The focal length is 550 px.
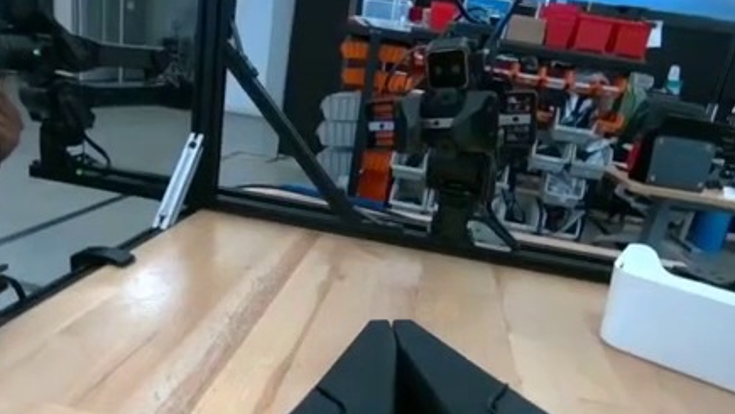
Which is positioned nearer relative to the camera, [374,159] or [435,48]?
[435,48]

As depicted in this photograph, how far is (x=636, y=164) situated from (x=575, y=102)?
0.342 meters

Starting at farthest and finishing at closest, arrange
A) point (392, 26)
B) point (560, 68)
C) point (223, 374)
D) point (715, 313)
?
point (392, 26)
point (560, 68)
point (715, 313)
point (223, 374)

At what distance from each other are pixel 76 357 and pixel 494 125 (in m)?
0.438

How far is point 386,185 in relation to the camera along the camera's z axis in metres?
2.823

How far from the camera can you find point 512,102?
1.916 feet

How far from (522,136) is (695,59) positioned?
377.6 centimetres

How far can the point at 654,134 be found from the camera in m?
2.165

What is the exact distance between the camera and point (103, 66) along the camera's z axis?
75.8cm

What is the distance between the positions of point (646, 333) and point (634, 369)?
0.118 feet

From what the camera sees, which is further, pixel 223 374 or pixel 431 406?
pixel 223 374

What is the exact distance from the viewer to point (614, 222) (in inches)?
127.82

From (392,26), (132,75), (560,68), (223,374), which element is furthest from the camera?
(392,26)

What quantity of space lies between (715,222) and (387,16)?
2.451 meters

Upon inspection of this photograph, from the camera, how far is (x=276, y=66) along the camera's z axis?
4.438m

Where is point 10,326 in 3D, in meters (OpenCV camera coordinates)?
(-0.280, 0.093, 0.405)

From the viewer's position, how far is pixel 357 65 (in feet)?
9.149

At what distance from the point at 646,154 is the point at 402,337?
2364mm

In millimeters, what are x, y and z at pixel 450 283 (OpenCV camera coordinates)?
(96, 90, 646)

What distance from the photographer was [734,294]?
1.755ft

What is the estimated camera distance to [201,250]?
618 millimetres

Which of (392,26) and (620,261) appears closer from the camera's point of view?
(620,261)

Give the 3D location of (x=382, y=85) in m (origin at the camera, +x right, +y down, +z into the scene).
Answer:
(0.067, -0.582, 2.701)
